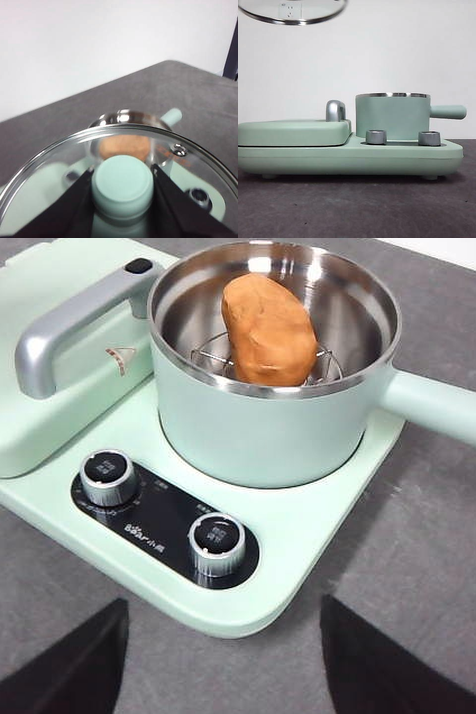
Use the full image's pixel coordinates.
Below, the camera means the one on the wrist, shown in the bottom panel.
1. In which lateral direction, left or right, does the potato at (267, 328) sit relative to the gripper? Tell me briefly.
That's right.
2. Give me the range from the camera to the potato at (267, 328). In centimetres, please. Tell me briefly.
Roughly 31 cm.
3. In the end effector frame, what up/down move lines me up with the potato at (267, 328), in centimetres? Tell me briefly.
Nudge it 5 cm up.
